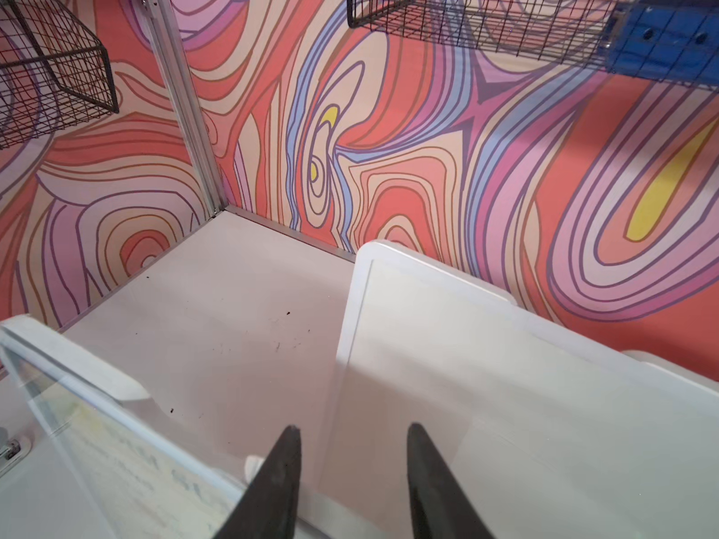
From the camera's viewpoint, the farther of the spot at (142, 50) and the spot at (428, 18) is the spot at (142, 50).
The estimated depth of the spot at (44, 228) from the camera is 459 mm.
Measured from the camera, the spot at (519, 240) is 465 mm away.
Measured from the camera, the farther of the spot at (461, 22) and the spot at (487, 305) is the spot at (461, 22).
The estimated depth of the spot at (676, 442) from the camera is 146 mm.
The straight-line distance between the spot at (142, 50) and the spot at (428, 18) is 470 mm.
